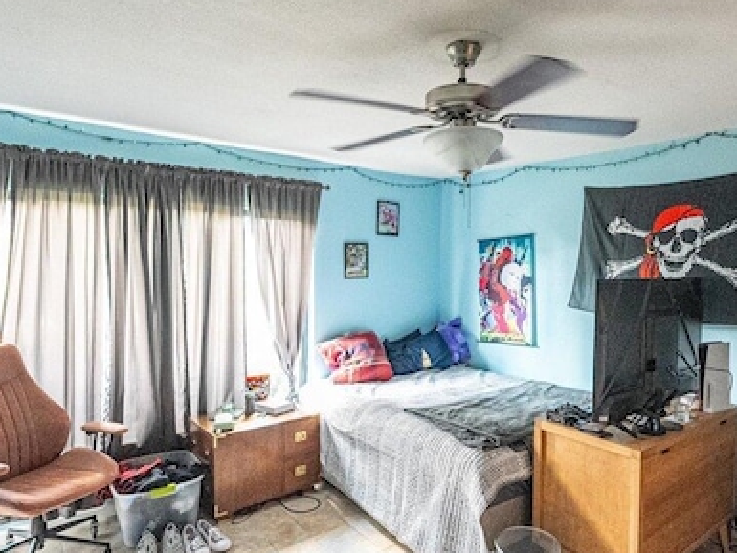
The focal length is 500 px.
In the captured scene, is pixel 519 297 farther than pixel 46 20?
Yes

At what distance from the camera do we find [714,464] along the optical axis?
224 cm

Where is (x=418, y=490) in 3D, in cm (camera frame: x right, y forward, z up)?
(27, 254, -111)

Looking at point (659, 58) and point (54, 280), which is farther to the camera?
point (54, 280)

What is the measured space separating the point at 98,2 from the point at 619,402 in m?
2.38

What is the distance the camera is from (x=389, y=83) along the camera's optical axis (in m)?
2.11

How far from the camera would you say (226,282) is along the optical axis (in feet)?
11.4

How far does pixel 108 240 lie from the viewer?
10.1 feet

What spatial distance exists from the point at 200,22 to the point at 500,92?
1133 mm

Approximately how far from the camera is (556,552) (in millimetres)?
2045

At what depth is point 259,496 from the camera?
3177 millimetres

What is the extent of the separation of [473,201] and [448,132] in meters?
2.69

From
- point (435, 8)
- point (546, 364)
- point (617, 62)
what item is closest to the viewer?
point (435, 8)

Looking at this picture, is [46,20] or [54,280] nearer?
[46,20]

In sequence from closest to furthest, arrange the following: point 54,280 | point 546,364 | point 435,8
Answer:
point 435,8 → point 54,280 → point 546,364

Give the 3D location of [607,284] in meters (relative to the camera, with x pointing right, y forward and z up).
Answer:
(1.03, 2.00, -0.03)

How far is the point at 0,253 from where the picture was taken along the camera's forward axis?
289cm

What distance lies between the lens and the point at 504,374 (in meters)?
3.93

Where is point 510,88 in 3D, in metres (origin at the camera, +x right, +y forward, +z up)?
(0.61, 2.04, 0.80)

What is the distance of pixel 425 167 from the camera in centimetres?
385

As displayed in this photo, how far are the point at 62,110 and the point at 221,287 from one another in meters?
1.30

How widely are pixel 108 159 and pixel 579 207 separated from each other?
2.99 m

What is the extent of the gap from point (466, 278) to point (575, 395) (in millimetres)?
1468
